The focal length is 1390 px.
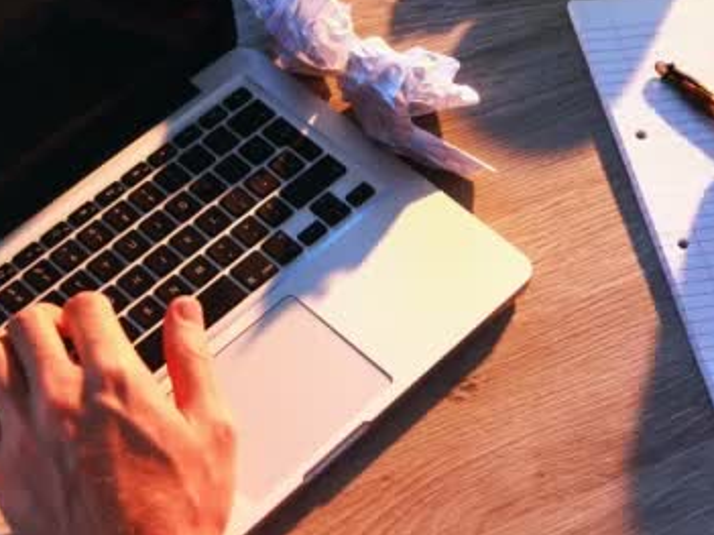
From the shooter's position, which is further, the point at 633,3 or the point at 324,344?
the point at 633,3

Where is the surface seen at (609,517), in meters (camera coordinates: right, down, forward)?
(0.14, 0.14, 0.77)

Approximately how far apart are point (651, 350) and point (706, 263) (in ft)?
0.24

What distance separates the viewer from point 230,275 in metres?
0.84

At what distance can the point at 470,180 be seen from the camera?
906 millimetres

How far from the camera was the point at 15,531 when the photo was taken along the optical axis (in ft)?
2.44

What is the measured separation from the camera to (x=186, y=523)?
737 millimetres

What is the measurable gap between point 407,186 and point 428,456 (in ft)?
0.60

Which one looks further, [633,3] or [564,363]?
[633,3]

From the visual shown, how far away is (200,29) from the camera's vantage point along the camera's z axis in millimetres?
907

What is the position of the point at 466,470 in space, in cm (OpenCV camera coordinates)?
(6, 12, 79)

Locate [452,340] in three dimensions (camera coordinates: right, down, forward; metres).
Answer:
(0.06, 0.04, 0.81)

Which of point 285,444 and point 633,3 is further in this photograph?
point 633,3

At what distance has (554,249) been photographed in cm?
88

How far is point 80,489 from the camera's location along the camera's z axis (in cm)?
74

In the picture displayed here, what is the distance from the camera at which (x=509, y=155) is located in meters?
0.92

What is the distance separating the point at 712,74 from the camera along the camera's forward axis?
955 millimetres

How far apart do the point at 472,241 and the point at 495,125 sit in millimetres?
113

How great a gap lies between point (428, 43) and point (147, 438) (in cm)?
37

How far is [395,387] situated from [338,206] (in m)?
0.13

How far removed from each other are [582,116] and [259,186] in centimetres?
23
